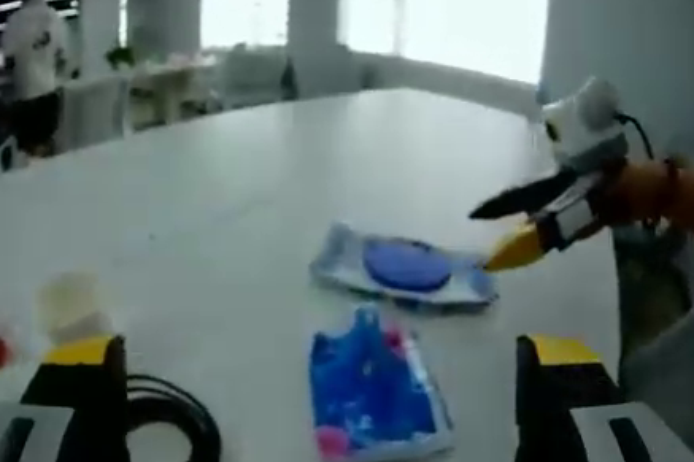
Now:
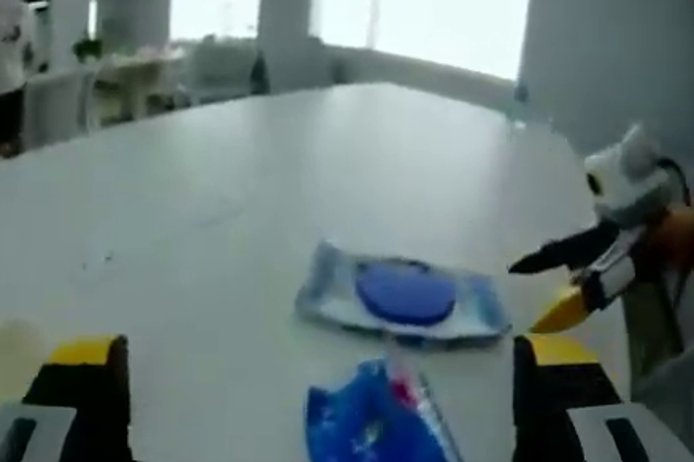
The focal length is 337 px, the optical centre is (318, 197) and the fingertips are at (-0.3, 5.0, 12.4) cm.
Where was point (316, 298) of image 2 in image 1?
[327, 266]
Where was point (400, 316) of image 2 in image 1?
[401, 284]
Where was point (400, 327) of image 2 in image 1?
[399, 292]
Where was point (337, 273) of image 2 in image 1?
[347, 248]
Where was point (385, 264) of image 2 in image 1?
[390, 243]
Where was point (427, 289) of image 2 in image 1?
[426, 263]
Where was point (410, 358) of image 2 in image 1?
[407, 319]
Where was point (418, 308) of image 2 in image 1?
[416, 278]
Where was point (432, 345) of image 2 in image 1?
[428, 309]
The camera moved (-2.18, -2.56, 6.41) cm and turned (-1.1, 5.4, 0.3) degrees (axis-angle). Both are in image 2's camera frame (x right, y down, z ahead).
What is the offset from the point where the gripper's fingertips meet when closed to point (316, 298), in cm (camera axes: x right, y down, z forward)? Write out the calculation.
In image 1: (327, 266)
Lens distortion: small
Without the rotation = (327, 266) rotated by (1.1, -5.4, -0.3) degrees = (296, 259)
Parallax in y = 259 - 298 = -39 px
Pixels from centre = 259 - 197 = 62 px
Depth = (focal length * move down - pixels from centre * move ahead) / parallax = (337 * (-2.56) - 62 * 6.41) / (-39) = (-862.72 - 397.42) / (-39) = -1260.14 / (-39) = 32.3 cm
Right of the camera: about -0.2 cm
Down from the camera: about 9.9 cm
Offset = (right, down, depth) - fingertips = (-0.2, 9.9, 32.3) - (-0.3, 5.0, 12.4) = (0.1, 4.9, 19.9) cm
Between the fingers? no
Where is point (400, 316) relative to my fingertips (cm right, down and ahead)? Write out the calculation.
In image 1: (401, 284)
Lens distortion: too large to triangulate
Estimated depth: about 30.0 cm
Right of the camera: about 7.9 cm
Down from the camera: about 11.3 cm
Offset = (right, down, depth) - fingertips = (7.9, 11.3, 30.0) - (-0.3, 5.0, 12.4) = (8.2, 6.3, 17.6) cm
Between the fingers? no
